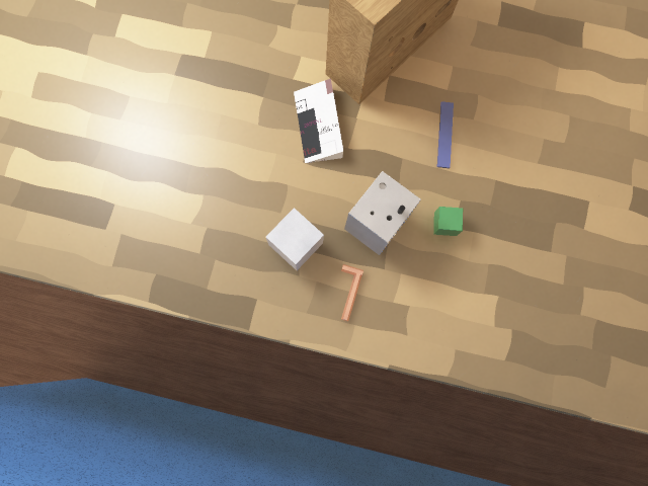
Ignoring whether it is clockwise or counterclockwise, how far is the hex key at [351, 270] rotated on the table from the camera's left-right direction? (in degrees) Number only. 73
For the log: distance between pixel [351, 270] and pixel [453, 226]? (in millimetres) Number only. 134
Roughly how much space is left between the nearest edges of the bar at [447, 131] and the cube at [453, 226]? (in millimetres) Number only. 61
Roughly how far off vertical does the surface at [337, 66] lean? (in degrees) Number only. 0
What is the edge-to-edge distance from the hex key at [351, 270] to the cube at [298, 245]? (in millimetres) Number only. 37
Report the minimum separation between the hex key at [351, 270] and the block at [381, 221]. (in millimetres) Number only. 28
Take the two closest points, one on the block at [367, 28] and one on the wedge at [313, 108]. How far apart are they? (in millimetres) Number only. 9
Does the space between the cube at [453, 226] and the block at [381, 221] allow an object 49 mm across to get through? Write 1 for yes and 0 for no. 0
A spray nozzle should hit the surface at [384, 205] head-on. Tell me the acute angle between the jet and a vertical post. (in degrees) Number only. 0
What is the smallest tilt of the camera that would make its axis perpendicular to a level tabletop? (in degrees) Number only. 12
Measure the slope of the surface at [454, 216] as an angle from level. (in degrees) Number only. 0
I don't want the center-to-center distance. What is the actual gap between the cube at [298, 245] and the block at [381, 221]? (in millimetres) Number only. 33
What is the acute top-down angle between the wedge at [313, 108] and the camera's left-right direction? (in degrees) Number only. 81
